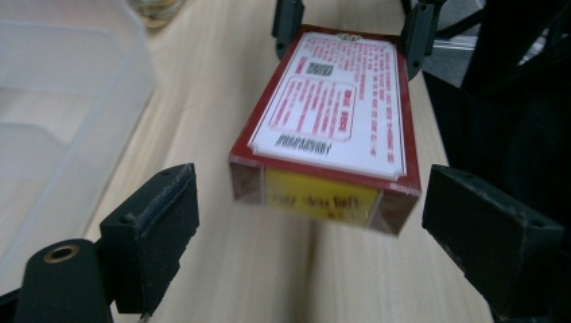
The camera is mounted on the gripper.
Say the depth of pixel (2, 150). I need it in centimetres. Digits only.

16.2

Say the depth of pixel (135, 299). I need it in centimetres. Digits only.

6.5

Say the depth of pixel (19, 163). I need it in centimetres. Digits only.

17.4

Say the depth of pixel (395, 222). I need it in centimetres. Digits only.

9.8

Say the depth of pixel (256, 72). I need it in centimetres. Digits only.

25.4

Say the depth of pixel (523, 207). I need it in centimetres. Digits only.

6.6

